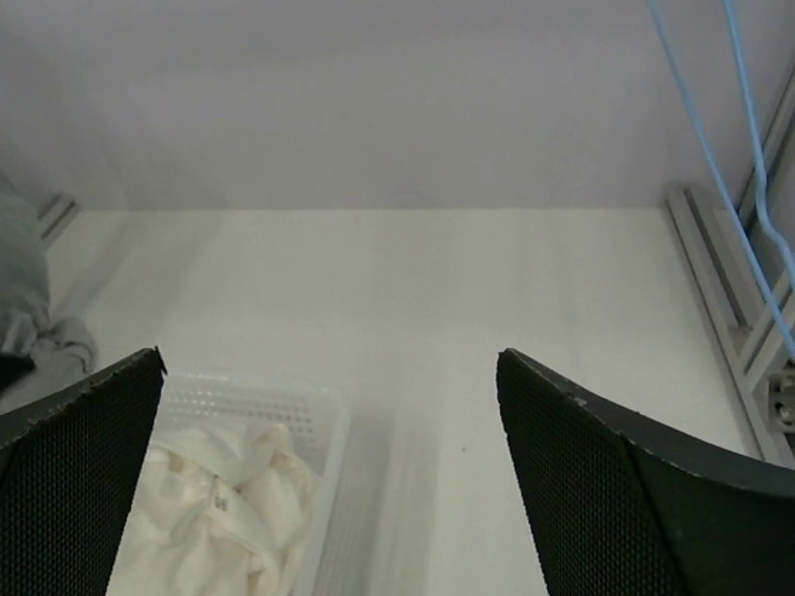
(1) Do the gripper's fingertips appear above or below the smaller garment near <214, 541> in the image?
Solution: Above
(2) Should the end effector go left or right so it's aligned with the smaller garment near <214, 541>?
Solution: Left
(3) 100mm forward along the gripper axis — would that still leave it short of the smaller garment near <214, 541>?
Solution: No
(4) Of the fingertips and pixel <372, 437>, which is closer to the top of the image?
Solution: The fingertips
